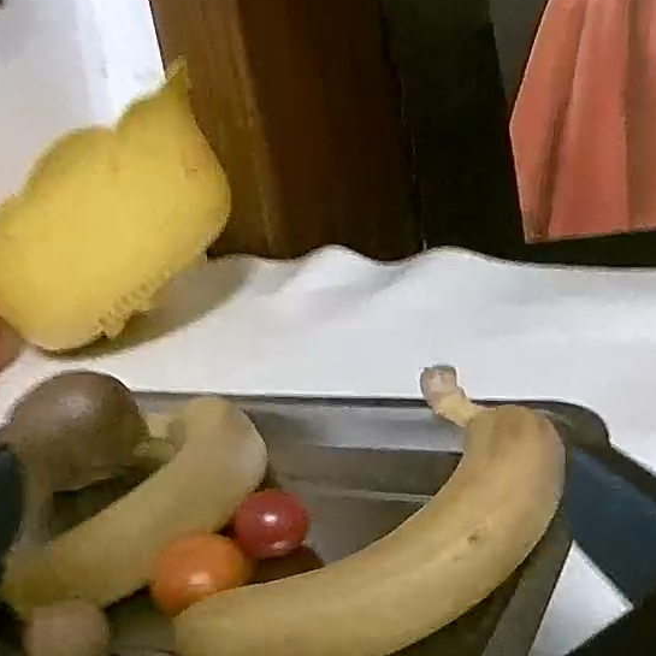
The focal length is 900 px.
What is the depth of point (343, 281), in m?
0.599
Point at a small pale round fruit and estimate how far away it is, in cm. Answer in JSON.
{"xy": [65, 639], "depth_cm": 25.5}
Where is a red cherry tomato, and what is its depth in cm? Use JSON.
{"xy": [273, 521], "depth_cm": 30.7}
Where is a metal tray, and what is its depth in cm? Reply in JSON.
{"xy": [346, 453], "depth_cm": 36.7}
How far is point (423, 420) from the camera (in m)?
0.361
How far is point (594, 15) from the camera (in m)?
0.778
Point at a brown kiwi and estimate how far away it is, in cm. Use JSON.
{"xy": [77, 429], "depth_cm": 34.9}
